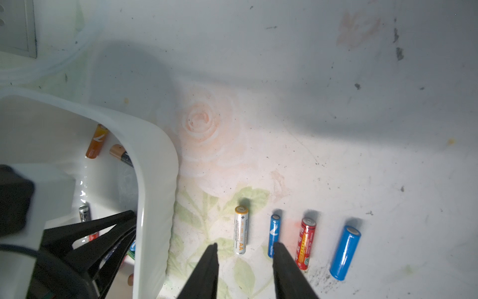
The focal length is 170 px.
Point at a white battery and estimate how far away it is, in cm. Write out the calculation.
Location: (241, 217)
Edges: (240, 254), (241, 205)
Size in the image = √((241 − 240)² + (254 − 205)²) = 49 px
True size ≈ 5.0 cm
Distance from the camera = focal length × true size / size in the image = 170 × 5.0 / 49 = 17.3 cm
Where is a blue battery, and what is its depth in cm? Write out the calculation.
Location: (351, 235)
Edges: (336, 279), (353, 227)
Size in the image = √((353 − 336)² + (279 − 227)²) = 55 px
True size ≈ 5.1 cm
Distance from the camera = focal length × true size / size in the image = 170 × 5.1 / 55 = 15.8 cm
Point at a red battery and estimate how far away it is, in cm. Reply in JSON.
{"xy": [307, 228], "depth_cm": 16.1}
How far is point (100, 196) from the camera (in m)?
0.226
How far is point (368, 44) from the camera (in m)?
0.130
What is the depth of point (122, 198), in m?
0.217
